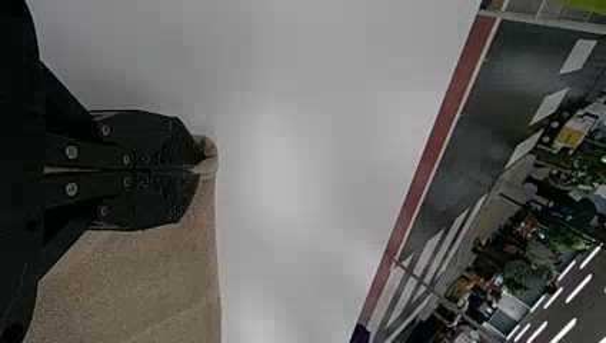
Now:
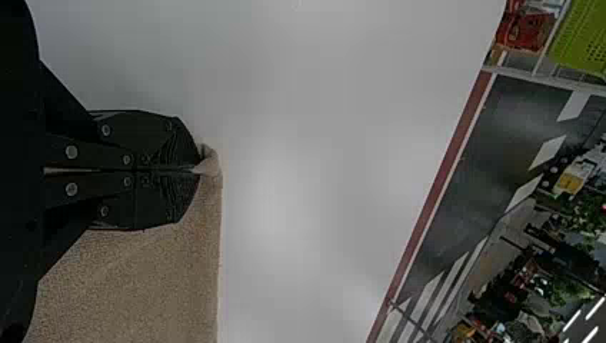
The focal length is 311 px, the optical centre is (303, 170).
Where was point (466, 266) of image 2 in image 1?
[466, 223]
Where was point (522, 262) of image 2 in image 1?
[521, 217]
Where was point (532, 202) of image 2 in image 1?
[532, 158]
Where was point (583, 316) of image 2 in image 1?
[578, 265]
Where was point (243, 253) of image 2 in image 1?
[249, 184]
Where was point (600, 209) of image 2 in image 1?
[600, 162]
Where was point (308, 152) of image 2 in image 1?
[307, 78]
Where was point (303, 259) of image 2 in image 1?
[308, 194]
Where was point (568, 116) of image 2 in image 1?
[571, 68]
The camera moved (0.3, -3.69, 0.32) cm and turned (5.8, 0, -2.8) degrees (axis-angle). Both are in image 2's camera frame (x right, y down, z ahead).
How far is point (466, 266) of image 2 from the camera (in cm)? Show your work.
Same point in image 1: (466, 223)
Lens distortion: small
Without the rotation = (466, 223) rotated by (-5.8, 0, 2.8) degrees = (466, 264)
Disparity in y = 264 − 266 = -2 px, too small to triangulate
Estimated depth ≈ 561.0 cm
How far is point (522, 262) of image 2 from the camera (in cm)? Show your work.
Same point in image 1: (521, 217)
Lens distortion: small
Without the rotation = (521, 217) rotated by (-5.8, 0, 2.8) degrees = (523, 261)
Disparity in x = 523 − 522 = 1 px, too small to triangulate
Estimated depth ≈ 769.3 cm
